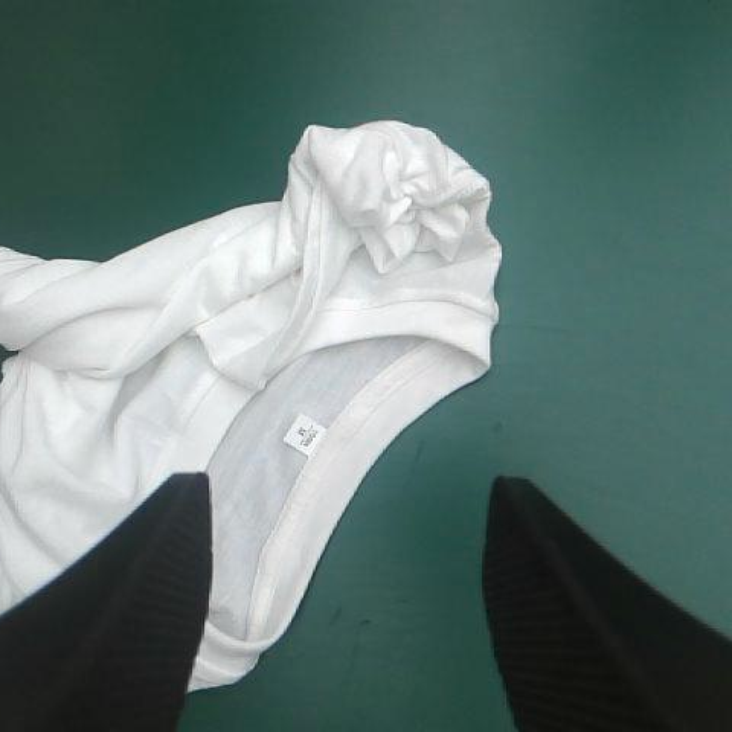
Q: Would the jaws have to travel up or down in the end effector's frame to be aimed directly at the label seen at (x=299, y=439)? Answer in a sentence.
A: To aim directly at the label seen at (x=299, y=439), the end effector must shift, in its own frame, down.
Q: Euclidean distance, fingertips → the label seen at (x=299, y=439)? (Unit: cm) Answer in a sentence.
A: From the fingertips, the distance to the label seen at (x=299, y=439) comes to 23.2 centimeters.
